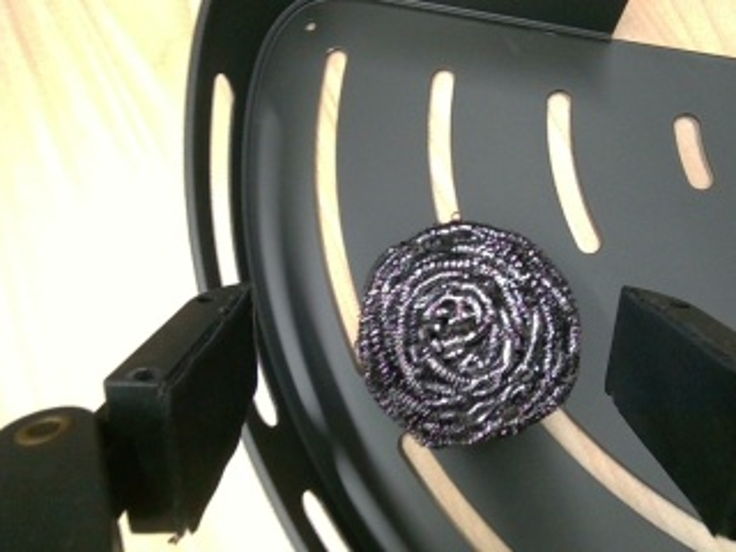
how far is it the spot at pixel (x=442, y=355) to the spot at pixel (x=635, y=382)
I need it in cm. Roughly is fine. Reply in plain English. My estimate is 5 cm.
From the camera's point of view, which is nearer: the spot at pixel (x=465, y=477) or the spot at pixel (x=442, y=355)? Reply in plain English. It's the spot at pixel (x=442, y=355).
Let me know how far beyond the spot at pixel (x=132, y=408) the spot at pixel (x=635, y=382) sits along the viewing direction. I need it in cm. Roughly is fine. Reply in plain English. Around 2 cm deeper.
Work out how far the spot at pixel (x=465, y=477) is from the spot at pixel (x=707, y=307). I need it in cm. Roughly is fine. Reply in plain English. Approximately 9 cm.
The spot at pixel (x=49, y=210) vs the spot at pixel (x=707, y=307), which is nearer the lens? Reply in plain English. It's the spot at pixel (x=707, y=307).
